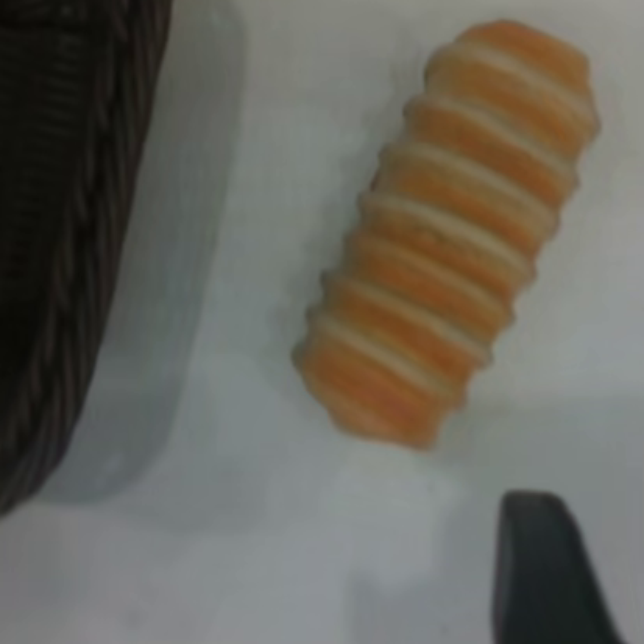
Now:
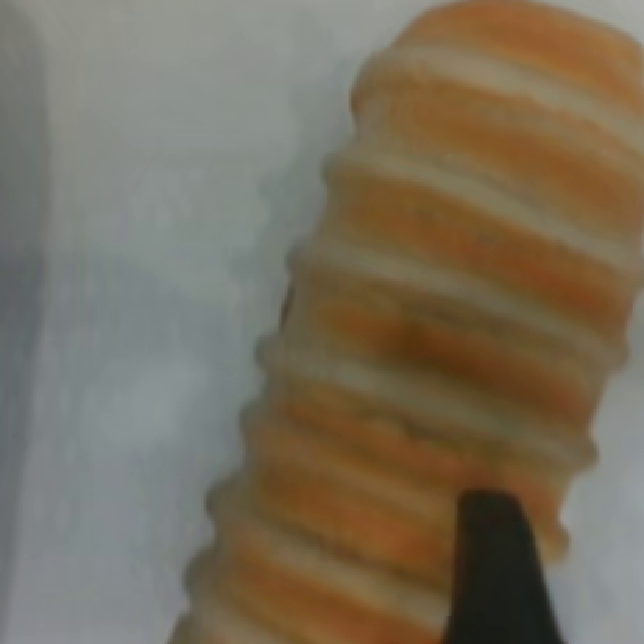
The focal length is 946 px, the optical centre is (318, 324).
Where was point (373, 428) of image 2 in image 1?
[421, 236]
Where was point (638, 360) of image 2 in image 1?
[571, 240]
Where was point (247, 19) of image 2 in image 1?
[366, 21]
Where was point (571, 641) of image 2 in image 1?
[514, 391]
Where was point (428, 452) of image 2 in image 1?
[447, 251]
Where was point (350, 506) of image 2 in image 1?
[404, 273]
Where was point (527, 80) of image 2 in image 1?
[522, 68]
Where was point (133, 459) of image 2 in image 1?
[274, 267]
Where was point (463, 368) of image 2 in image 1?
[471, 211]
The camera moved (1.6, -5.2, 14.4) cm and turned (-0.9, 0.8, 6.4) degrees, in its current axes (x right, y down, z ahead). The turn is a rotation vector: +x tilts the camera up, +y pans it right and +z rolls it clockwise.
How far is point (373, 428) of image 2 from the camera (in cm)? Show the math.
Match in image 1: (421, 236)
Lens distortion: small
Corrected for the turn = (421, 236) rotated by (0.9, -0.8, -6.4) degrees = (397, 211)
Shift in y = 211 - 428 = -217 px
Pixels from centre = 211 - 324 = -113 px
Depth = (focal length × move down - pixels from centre × move ahead) / shift = (946 × (-5.2) - (-113) × 14.4) / (-217) = (-4919.2 - (-1627.2)) / (-217) = -3292 / (-217) = 15.2 cm
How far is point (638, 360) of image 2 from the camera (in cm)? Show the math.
Match in image 1: (571, 240)
Lens distortion: small
Corrected for the turn = (571, 240) rotated by (0.9, -0.8, -6.4) degrees = (546, 198)
Shift in y = 198 - 360 = -162 px
Pixels from centre = 198 - 324 = -126 px
Depth = (focal length × move down - pixels from centre × move ahead) / shift = (946 × (-5.2) - (-126) × 14.4) / (-162) = (-4919.2 - (-1814.4)) / (-162) = -3104.8 / (-162) = 19.2 cm
